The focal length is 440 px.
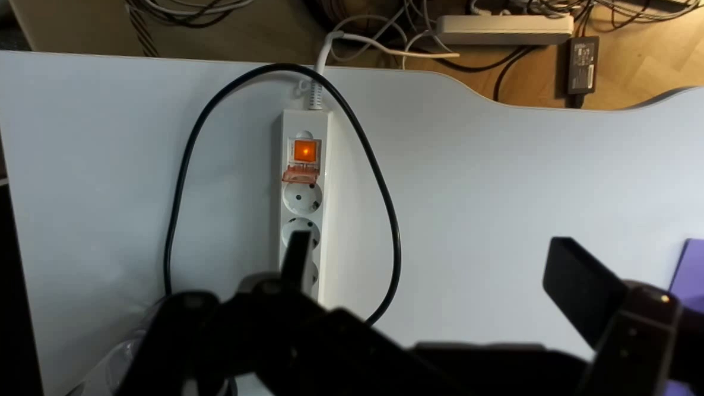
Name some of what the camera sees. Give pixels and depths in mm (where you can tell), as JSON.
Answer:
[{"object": "black cable", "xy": [395, 240]}, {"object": "orange switch", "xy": [305, 151], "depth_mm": 425}, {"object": "white power strip", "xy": [319, 121], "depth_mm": 414}, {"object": "clear reddish cover", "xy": [301, 174]}]

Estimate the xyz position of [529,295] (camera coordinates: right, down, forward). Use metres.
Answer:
(0.200, 0.111, 0.493)

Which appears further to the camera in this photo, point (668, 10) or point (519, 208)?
point (668, 10)

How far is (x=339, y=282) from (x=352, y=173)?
129mm

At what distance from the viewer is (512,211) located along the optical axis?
0.468 m

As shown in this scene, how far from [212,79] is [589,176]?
1.324ft

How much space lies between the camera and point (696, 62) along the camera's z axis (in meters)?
1.105

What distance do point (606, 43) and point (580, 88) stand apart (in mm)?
130

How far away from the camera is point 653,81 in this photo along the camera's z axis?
1.120 m

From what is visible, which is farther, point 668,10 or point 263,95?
point 668,10

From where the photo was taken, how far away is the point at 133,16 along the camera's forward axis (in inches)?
44.47

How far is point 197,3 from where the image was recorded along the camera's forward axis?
1126mm

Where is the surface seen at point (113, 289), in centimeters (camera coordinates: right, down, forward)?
(-28.6, 11.0, 52.1)

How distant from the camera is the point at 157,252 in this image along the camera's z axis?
50.4 cm

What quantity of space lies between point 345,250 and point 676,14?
111.9 centimetres

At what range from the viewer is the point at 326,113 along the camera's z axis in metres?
0.412

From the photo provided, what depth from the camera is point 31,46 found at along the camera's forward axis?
2.283 feet

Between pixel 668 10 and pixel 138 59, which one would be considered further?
pixel 668 10
